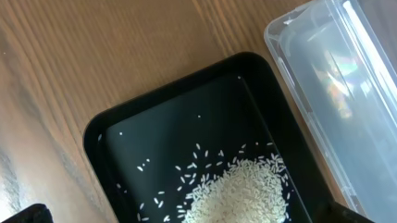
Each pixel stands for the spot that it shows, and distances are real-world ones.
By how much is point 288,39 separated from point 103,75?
0.203m

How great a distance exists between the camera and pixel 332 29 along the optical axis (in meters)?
0.267

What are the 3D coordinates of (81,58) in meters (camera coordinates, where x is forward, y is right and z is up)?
(0.281, -0.112, 0.050)

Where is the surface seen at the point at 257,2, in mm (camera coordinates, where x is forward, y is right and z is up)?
(348, 67, 125)

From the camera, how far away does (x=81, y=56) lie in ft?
0.921

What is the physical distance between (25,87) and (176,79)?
141mm

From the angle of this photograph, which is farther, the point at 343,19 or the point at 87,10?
the point at 87,10

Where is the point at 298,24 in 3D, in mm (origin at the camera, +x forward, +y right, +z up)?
(316, 102, 90)

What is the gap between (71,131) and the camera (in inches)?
10.56

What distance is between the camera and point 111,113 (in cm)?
26.9

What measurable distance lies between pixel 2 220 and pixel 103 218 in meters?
0.084

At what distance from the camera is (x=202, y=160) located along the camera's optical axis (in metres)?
0.299

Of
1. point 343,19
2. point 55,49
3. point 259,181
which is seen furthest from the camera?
point 259,181

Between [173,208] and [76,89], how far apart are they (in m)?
0.145

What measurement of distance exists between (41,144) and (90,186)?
57 mm

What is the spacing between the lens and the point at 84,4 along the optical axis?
289 mm

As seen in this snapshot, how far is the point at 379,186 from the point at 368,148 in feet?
0.149

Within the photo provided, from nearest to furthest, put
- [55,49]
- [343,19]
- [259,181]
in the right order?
[343,19]
[55,49]
[259,181]

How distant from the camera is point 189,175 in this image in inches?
11.54

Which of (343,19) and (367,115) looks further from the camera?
(367,115)

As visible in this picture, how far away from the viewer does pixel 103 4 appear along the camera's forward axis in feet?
0.966

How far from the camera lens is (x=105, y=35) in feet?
0.952

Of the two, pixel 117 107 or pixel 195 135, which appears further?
pixel 195 135
